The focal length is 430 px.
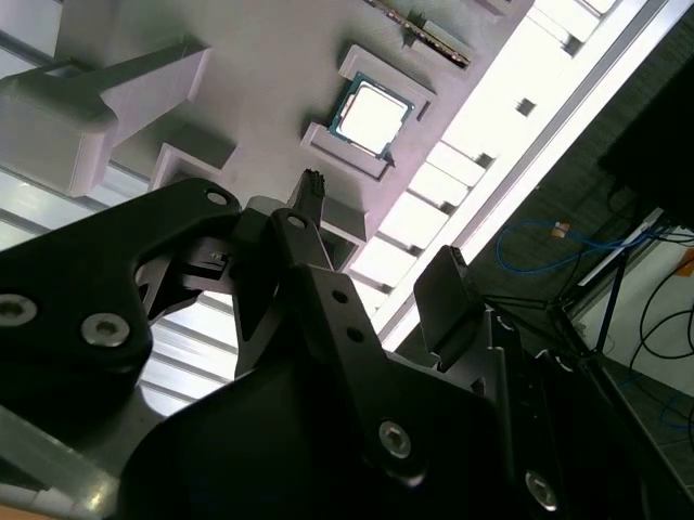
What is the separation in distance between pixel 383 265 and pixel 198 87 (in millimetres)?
175

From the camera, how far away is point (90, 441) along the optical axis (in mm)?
58

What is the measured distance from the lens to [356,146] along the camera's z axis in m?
0.259

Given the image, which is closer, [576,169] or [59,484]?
[59,484]

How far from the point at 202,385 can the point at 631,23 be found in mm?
419

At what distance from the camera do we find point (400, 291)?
1.118 ft

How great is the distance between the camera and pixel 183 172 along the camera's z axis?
0.892ft

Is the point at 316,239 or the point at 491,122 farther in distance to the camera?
the point at 491,122

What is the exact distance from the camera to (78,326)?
62 millimetres

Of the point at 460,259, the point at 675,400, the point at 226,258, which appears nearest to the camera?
the point at 226,258

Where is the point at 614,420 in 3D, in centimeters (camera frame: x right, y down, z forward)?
(6.3, 3.8, 9.9)

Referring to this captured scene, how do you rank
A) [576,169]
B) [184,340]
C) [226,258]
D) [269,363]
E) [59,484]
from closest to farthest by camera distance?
[59,484] < [269,363] < [226,258] < [184,340] < [576,169]

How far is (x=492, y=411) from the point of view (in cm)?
8.5

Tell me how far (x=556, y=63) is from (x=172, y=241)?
0.254 metres

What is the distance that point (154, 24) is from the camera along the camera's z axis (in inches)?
9.23

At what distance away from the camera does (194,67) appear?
0.235m

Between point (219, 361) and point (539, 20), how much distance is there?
34.7 cm

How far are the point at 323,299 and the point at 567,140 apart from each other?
0.254m

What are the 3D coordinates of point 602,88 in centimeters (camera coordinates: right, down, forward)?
(15.6, -10.3, 25.8)

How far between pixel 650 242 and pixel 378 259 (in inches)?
46.16

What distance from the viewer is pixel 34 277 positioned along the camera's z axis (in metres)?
0.066

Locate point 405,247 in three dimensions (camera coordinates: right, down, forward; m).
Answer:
(0.044, -0.007, 0.321)

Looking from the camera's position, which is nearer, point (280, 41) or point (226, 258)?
point (226, 258)
